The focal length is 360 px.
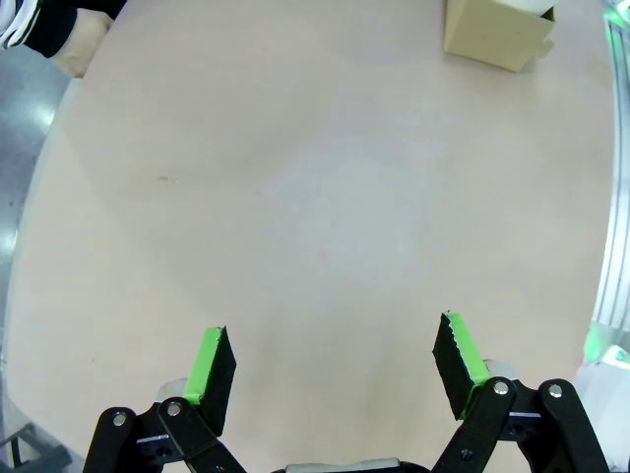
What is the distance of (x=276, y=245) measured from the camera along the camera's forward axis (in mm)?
300

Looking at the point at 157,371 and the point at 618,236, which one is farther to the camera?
the point at 618,236

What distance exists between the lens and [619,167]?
16.11 inches

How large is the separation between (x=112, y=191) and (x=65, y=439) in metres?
0.298

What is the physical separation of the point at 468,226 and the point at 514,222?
47mm

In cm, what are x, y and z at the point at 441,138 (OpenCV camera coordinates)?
(11.3, -9.2, 29.6)

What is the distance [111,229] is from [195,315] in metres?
0.124

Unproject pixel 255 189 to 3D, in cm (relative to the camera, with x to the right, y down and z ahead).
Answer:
(-5.2, -4.5, 30.6)

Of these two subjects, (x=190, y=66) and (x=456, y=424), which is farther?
(x=190, y=66)

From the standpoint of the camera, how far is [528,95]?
0.294m

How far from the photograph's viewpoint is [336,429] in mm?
281

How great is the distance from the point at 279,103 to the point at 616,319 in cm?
55.4

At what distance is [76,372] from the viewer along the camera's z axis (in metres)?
0.305

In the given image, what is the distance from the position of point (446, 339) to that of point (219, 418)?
0.086 meters

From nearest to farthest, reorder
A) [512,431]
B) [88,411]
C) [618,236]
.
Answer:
[512,431] < [88,411] < [618,236]

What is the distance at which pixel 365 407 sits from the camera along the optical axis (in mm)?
281

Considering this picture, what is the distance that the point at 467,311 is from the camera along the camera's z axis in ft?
0.924

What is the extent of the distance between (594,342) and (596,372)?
2.04 inches

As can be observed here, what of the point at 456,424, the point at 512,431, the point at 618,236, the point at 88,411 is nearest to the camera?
the point at 512,431

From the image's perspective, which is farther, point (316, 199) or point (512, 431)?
point (316, 199)

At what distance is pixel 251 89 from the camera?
0.315 m

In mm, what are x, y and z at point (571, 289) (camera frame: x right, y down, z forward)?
(242, 45, 274)

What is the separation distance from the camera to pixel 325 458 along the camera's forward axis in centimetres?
27.9
